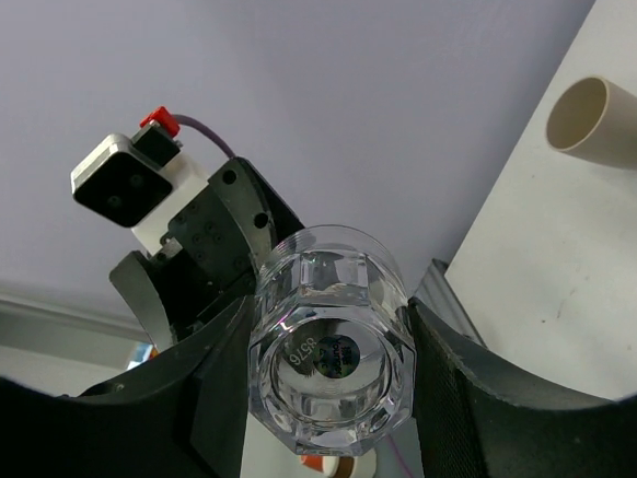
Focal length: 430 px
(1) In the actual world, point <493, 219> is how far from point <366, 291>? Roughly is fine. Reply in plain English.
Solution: It comes to 61 centimeters.
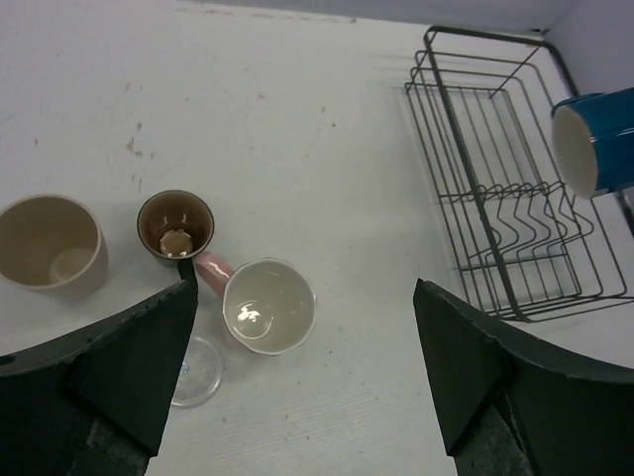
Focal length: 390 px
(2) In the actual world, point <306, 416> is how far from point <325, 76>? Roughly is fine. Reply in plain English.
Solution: It comes to 47 centimeters.
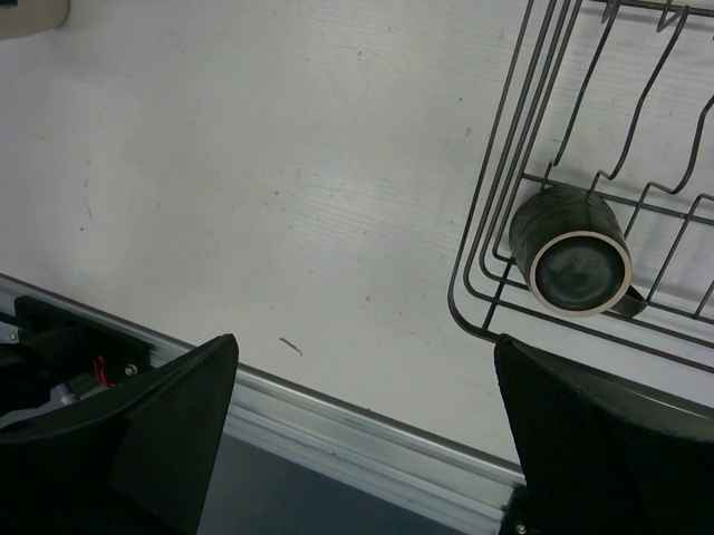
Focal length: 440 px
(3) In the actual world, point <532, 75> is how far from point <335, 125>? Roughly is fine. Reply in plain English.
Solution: It comes to 15 centimeters.
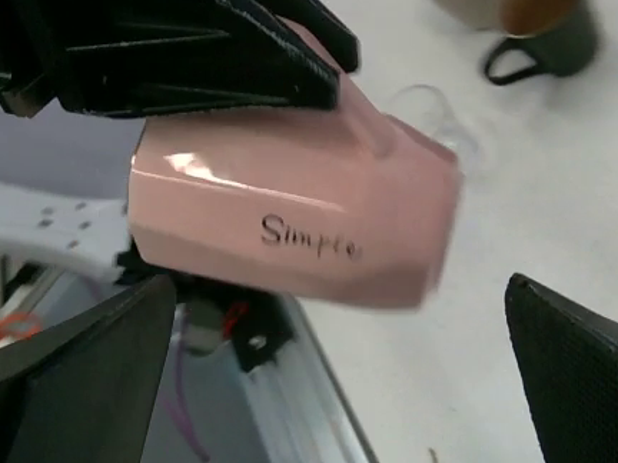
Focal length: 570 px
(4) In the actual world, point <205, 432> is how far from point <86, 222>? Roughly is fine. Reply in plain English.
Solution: It comes to 25 centimeters.
